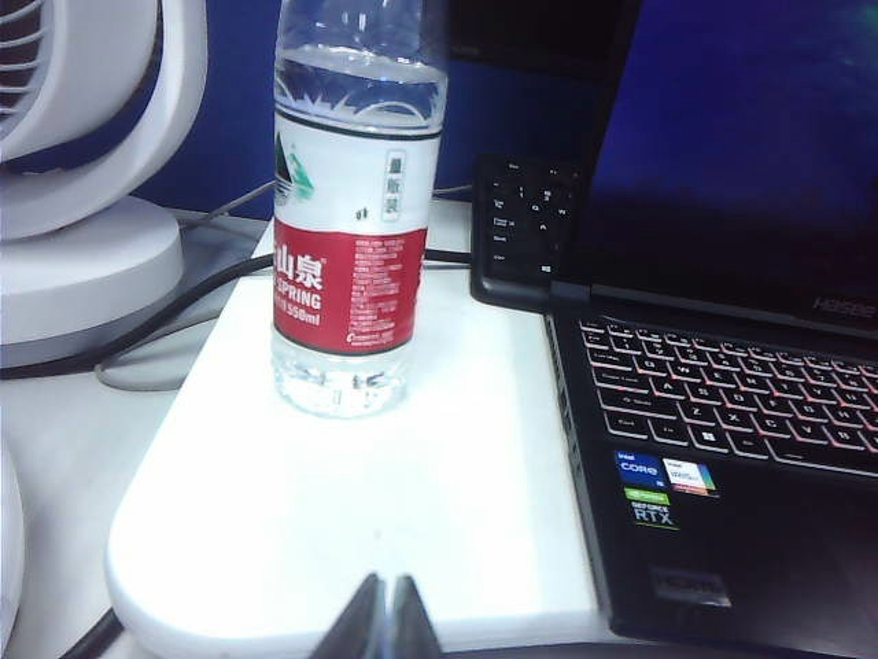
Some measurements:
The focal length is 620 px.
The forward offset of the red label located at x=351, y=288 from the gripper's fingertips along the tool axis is 0.153 m.
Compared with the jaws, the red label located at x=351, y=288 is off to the left.
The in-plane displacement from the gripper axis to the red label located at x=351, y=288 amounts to 0.030 m left and 0.023 m down.
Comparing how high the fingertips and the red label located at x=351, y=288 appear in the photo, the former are lower.
